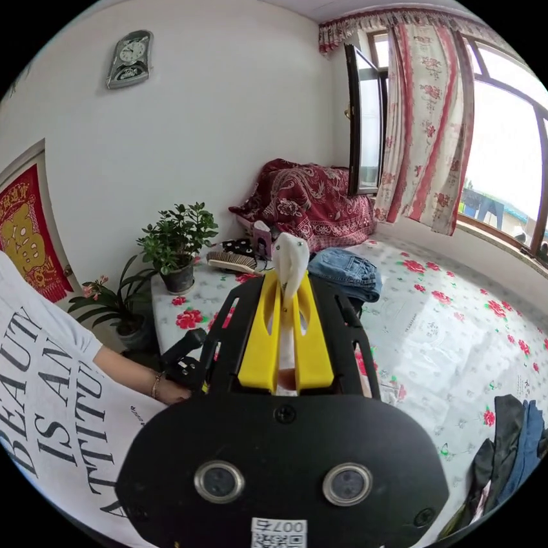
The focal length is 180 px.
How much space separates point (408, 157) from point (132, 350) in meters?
2.672

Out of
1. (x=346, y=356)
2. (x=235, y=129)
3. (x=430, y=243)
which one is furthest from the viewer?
(x=430, y=243)

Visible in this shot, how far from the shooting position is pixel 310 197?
1.232 meters

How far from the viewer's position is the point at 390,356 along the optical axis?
60.4 cm

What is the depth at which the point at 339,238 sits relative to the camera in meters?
1.375

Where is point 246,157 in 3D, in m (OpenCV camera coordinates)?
(-0.210, -0.893, 1.227)

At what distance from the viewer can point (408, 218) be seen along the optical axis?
4.602 ft

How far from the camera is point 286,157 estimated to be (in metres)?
1.405

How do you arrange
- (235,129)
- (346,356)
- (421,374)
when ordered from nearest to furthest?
1. (346,356)
2. (421,374)
3. (235,129)

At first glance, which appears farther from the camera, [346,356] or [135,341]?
[135,341]

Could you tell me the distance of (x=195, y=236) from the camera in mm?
846

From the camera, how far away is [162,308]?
0.841m

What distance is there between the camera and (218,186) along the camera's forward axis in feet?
3.979

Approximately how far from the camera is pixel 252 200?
1368 millimetres

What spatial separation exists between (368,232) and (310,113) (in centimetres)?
128.4

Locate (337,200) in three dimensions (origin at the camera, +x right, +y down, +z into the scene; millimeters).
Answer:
(525, -610, 1384)

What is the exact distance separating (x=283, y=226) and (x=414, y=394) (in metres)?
1.173

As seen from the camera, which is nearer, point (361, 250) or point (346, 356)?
point (346, 356)

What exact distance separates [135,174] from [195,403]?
1307mm

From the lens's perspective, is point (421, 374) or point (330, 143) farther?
point (330, 143)

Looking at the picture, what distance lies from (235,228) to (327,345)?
147.1 centimetres

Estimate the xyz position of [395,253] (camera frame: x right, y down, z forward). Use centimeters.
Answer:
(106.9, -18.1, 137.8)

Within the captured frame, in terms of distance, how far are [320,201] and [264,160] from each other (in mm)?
573
